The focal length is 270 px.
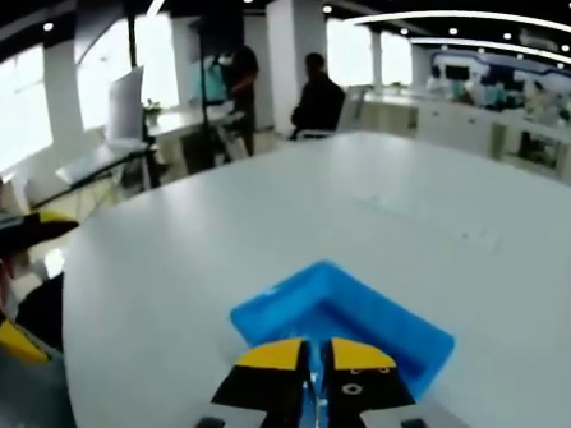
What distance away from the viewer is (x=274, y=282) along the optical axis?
0.35 metres

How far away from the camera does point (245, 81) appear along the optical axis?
231.7 centimetres

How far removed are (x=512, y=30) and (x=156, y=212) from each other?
6.19m

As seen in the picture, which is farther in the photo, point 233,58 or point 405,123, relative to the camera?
point 405,123

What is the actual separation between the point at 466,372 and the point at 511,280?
0.18m

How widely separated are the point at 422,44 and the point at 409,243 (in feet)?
20.59

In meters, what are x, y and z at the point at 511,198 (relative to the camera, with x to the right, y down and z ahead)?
(0.535, -0.033, 0.477)

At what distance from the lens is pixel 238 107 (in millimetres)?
2343

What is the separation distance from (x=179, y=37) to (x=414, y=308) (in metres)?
4.45

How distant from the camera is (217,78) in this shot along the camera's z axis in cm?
157.5

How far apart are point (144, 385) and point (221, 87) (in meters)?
1.73

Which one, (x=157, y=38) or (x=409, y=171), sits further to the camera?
(x=157, y=38)

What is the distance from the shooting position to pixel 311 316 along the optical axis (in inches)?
11.31

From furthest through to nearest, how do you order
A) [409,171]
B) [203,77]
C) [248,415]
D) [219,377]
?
[203,77], [409,171], [219,377], [248,415]

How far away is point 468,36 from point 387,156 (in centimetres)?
575.4

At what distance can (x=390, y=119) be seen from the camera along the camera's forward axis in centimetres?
343.1

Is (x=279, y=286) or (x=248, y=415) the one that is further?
(x=279, y=286)

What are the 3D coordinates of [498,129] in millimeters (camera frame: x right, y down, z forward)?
(2132, -854, 2002)

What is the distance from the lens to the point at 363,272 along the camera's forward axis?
0.35m

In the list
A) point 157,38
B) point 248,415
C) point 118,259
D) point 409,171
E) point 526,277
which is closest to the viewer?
point 248,415

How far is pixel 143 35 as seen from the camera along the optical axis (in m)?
2.93

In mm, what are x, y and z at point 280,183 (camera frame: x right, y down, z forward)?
(-13, -74, 654)

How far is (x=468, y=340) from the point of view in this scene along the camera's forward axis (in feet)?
0.71
